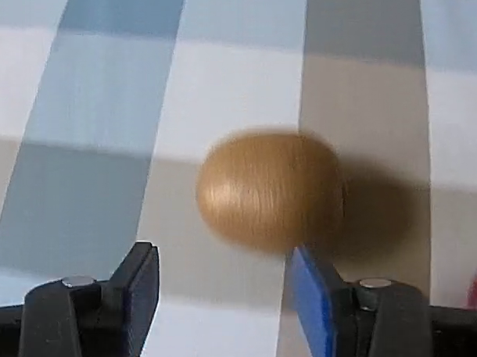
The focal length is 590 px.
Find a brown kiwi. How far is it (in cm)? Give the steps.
Position in the image: (267, 187)
Opposite edges: (196, 191), (342, 191)
Apparent size = 342 - 196 = 146 px
Real size: about 5.5 cm
Distance from the camera = focal length * real size / apparent size = 590 * 5.5 / 146 = 22.2 cm
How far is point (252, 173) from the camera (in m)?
0.213
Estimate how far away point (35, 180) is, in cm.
25.7
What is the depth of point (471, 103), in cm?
27.8
